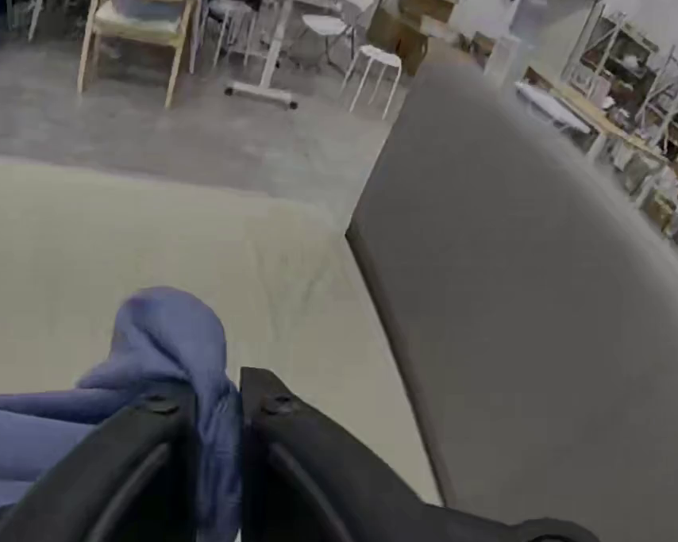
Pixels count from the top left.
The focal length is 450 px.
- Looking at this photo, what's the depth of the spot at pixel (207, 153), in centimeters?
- Around 209.5 cm.
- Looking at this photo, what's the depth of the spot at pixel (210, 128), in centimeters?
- Around 229.1 cm.
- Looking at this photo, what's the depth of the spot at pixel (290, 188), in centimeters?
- Around 215.2 cm.
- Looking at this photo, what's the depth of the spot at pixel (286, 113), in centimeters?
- Around 279.4 cm.
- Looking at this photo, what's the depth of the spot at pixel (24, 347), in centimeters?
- Around 58.2 cm.
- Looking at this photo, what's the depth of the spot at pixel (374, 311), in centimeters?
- Around 98.3 cm.
